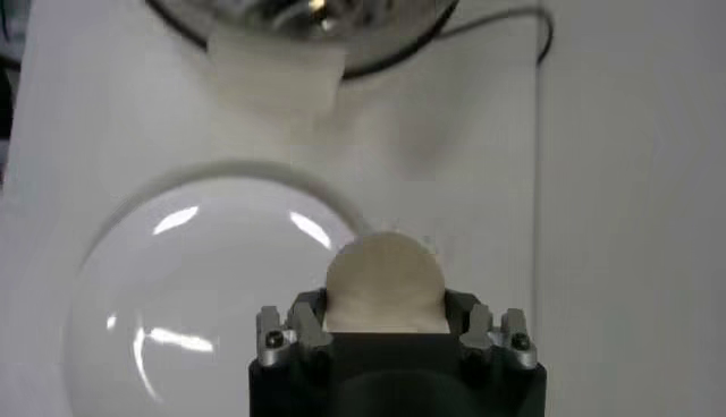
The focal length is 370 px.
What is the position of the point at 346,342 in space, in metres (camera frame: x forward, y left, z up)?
(0.157, 0.009, -0.056)

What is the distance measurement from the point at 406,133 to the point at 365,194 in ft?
0.30

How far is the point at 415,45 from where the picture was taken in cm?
29.8

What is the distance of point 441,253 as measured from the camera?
1.496 feet

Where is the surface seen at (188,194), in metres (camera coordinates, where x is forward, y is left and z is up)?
(0.380, 0.183, 0.016)

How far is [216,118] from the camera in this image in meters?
0.41

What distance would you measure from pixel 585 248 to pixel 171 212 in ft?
1.45

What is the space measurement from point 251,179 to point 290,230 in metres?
0.07

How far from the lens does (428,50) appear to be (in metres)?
0.47

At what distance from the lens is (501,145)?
484 millimetres

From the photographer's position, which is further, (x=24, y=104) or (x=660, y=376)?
(x=24, y=104)

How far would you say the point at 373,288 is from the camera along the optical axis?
0.703ft

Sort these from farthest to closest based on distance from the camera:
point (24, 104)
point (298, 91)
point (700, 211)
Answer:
point (24, 104) → point (700, 211) → point (298, 91)

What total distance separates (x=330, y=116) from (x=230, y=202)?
15.2 cm

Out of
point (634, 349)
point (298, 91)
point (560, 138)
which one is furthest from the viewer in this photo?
point (560, 138)

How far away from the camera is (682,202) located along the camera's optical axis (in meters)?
0.31

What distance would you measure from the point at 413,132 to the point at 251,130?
19.3 cm

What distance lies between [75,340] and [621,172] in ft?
1.83

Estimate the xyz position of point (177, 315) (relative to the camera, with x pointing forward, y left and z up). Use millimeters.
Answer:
(386, 199, -110)

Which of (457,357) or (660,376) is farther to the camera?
(660,376)

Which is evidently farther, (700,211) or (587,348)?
(587,348)

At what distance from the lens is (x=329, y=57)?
238mm

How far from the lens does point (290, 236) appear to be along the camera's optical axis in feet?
1.35
